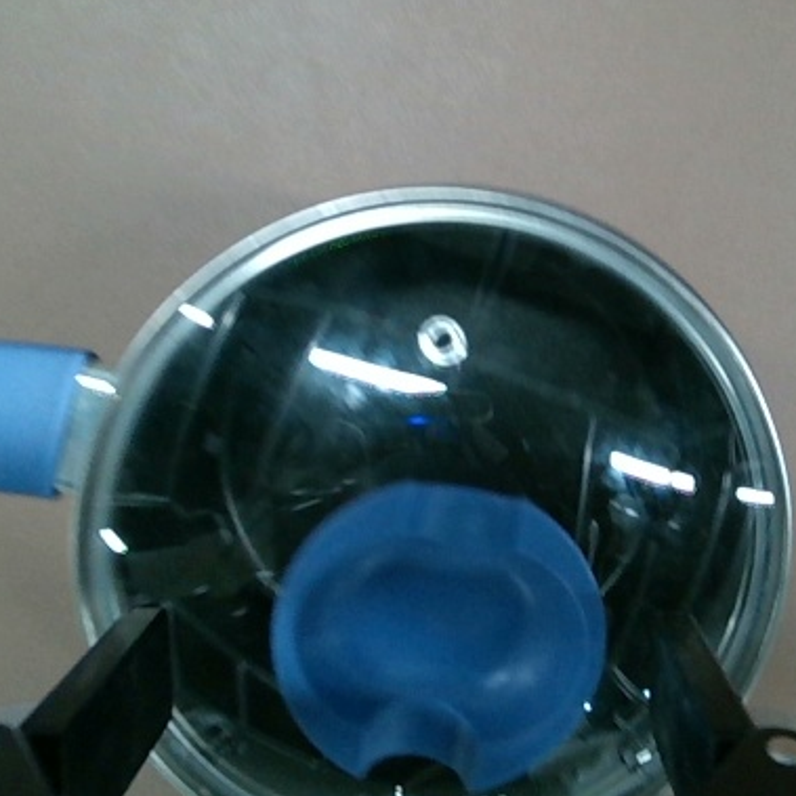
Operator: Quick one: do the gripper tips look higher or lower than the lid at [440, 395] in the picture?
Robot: Lower.
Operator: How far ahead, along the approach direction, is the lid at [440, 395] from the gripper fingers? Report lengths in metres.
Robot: 0.022
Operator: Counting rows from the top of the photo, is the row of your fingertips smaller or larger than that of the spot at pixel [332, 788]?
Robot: Smaller.
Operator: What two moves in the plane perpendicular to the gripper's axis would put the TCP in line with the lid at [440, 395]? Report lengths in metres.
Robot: 0.005 right; 0.044 up
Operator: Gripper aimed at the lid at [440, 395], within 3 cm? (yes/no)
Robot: No.
